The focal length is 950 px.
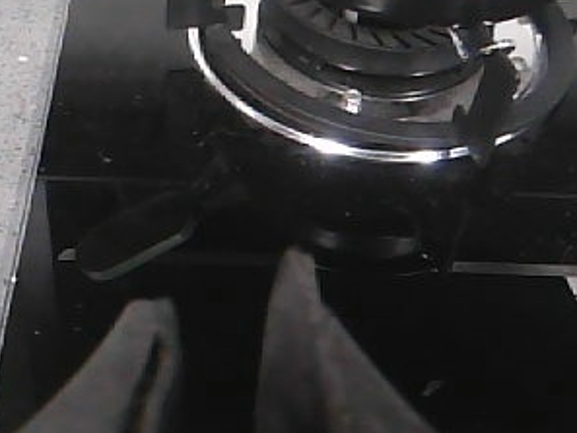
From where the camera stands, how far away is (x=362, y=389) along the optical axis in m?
0.097

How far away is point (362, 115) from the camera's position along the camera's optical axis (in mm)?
395

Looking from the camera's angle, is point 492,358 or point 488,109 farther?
point 488,109

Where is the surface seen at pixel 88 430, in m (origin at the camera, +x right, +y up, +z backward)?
(-0.018, -0.019, -0.087)

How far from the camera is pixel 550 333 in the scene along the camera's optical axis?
1.153 feet

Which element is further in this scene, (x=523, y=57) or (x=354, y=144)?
(x=523, y=57)

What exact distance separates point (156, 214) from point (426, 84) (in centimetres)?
13.1

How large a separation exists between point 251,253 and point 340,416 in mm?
270

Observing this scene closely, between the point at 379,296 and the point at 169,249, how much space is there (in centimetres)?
8.0

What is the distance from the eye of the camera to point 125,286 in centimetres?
34.4

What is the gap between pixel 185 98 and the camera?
41.5cm

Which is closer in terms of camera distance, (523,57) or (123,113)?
(123,113)

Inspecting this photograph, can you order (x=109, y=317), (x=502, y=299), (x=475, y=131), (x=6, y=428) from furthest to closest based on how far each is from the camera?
(x=475, y=131) > (x=502, y=299) > (x=109, y=317) > (x=6, y=428)

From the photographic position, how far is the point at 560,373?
0.340m

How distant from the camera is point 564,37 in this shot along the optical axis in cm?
45.8

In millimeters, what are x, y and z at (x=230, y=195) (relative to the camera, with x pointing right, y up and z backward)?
(-23, 9, -379)

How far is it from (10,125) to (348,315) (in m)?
0.165

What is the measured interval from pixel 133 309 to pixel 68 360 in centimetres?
21.2

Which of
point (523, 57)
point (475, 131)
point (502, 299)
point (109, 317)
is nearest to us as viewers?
point (109, 317)

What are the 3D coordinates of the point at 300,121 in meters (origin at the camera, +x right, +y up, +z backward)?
(0.005, 0.040, -0.396)

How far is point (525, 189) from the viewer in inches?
15.70

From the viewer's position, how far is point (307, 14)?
15.98 inches

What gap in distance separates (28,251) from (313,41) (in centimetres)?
14.8
